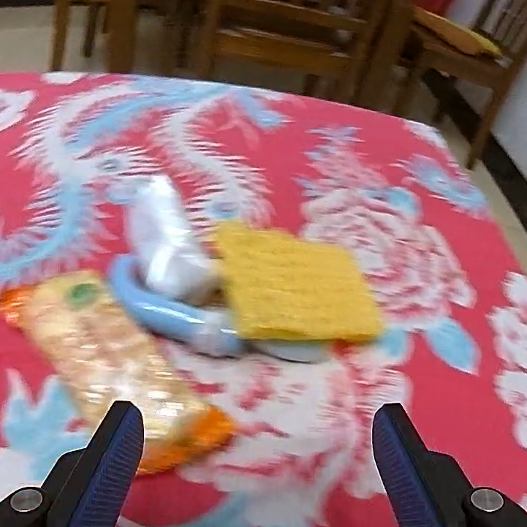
**Question:** Sweeping across the picture rightward, which of the yellow waffle-textured square or the white wrapper at (176, 266) gets touched first?
(A) the yellow waffle-textured square
(B) the white wrapper
**Answer:** B

**Question:** Suppose the white wrapper at (176, 266) and the yellow waffle-textured square trade spots. Would the white wrapper at (176, 266) then be the one farther left in the image?
(A) no
(B) yes
**Answer:** A

**Question:** Which image direction, left or right, takes a centred tool toward the orange snack wrapper at (99, 352)?
(A) left
(B) right
**Answer:** A

